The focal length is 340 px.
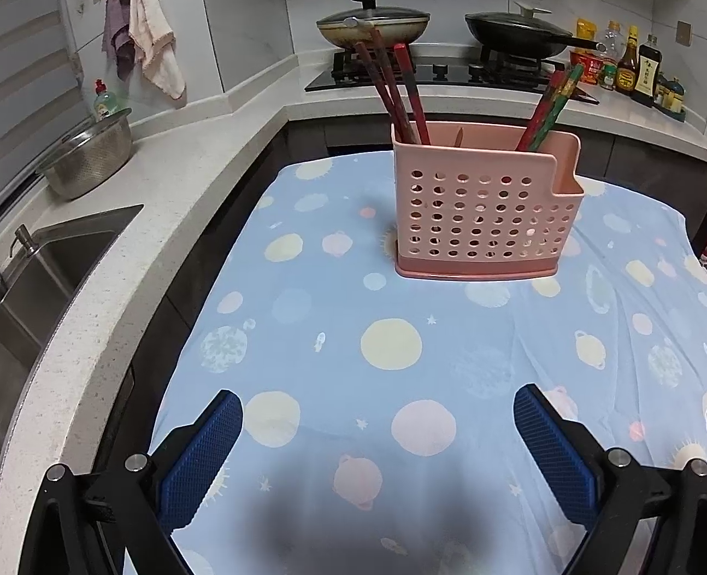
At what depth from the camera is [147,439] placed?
280 mm

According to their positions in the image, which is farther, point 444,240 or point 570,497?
point 444,240

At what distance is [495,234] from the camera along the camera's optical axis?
29.2 centimetres

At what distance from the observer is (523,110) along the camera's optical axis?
1.917ft

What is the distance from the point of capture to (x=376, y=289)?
0.337 meters

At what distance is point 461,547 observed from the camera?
17.0 centimetres

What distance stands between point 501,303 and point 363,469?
0.202 meters

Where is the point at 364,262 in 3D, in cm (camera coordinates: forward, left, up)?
(36.4, -1.2, 2.7)

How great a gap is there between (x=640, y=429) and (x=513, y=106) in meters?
0.652

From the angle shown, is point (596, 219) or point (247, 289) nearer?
point (247, 289)

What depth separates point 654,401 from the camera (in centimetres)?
20.4

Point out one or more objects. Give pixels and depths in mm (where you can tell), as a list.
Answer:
- steel bowl (87, 155)
- blue planet-print cloth (390, 341): 294 mm
- sink (3, 319)
- pink perforated utensil holder (478, 210): 274 mm

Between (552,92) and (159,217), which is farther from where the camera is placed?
(159,217)

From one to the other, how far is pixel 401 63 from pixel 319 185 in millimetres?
312

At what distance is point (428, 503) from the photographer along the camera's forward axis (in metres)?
0.197

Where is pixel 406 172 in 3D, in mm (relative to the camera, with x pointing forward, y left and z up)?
(263, -43, 94)

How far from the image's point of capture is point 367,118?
67.1 centimetres

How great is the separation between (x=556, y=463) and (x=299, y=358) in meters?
0.244
